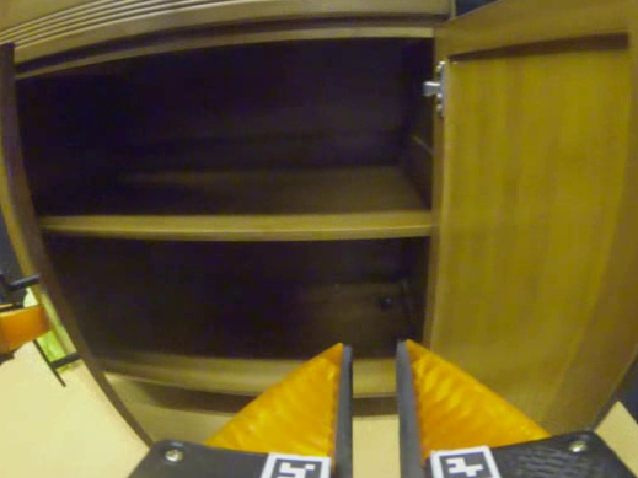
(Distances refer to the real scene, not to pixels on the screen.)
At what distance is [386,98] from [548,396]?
593 millimetres

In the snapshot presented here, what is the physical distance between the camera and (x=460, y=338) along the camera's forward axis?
355 millimetres

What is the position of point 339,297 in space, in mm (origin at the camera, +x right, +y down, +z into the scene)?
(39, 133, 772)

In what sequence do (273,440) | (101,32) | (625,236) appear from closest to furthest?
(273,440) → (625,236) → (101,32)

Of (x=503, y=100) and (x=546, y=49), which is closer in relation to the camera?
(x=546, y=49)

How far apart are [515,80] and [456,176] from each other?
14.4 centimetres

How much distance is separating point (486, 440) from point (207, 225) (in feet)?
1.352

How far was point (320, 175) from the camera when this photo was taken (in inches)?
24.61

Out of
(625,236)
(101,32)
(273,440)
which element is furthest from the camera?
(101,32)

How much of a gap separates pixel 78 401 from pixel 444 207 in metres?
0.699

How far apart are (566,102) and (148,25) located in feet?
1.203

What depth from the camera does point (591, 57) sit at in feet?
0.391

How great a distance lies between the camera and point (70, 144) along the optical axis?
1.782 ft

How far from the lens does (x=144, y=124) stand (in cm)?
69.8

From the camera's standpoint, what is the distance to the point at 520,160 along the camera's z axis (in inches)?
8.19

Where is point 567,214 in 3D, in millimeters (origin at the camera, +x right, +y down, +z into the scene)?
(120, -10, 165)

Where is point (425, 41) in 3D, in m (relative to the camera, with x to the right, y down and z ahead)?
(0.110, -0.235, 0.357)

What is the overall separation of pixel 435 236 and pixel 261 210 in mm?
215

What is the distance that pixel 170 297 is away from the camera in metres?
0.769

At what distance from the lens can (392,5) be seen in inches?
11.42

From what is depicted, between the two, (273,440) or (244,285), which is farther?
(244,285)

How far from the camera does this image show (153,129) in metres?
0.700

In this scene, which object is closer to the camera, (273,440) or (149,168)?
(273,440)
